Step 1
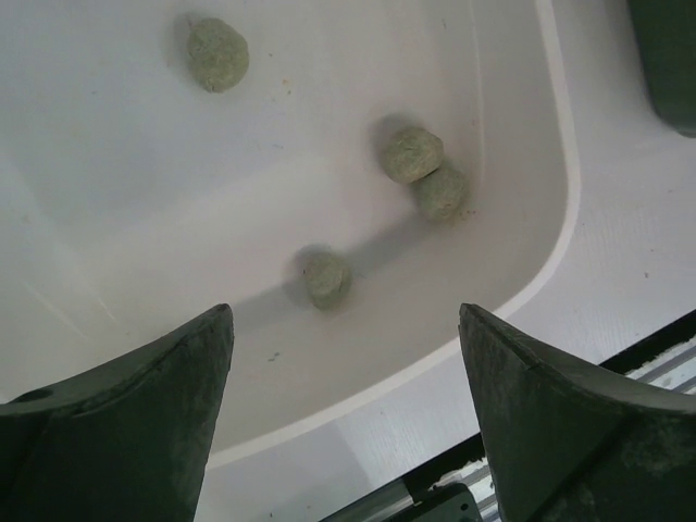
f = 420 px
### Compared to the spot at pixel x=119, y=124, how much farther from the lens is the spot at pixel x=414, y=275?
4.7 cm.

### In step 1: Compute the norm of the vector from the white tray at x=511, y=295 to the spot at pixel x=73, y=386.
19.0 cm.

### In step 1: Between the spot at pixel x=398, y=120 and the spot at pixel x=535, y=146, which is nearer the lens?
The spot at pixel x=535, y=146.

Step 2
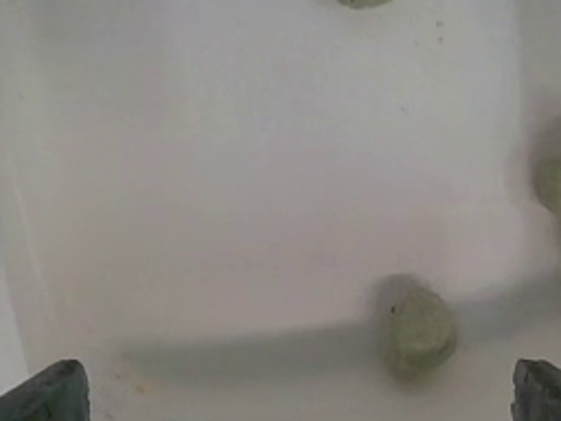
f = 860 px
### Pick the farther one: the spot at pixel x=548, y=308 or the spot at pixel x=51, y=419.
The spot at pixel x=548, y=308.

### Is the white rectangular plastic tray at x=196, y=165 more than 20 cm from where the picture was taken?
Yes.

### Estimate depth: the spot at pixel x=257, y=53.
30.1 cm.

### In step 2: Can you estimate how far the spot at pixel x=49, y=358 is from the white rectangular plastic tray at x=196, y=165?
8.1 cm.

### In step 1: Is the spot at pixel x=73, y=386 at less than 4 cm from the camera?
No.

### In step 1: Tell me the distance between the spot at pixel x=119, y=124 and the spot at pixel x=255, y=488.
24.3 cm.

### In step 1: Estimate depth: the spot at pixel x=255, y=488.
28.7 cm.

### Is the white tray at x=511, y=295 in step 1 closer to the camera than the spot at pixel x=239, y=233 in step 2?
Yes.

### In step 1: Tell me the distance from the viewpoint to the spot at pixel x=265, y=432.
19.4 cm.

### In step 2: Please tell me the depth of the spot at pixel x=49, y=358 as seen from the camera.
28.0 cm.

